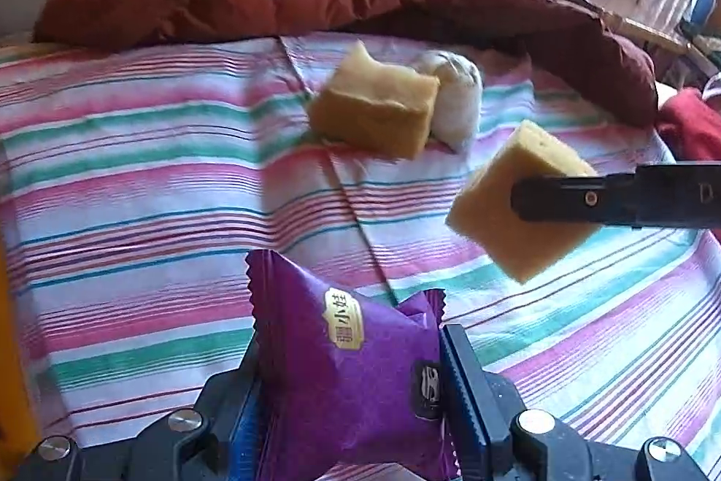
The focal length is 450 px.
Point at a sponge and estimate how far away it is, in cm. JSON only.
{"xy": [374, 106], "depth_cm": 27.6}
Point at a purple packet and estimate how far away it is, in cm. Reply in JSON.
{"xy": [350, 376], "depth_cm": 9.1}
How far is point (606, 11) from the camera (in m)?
0.862
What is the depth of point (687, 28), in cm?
133.6
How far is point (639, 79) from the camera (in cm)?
43.0
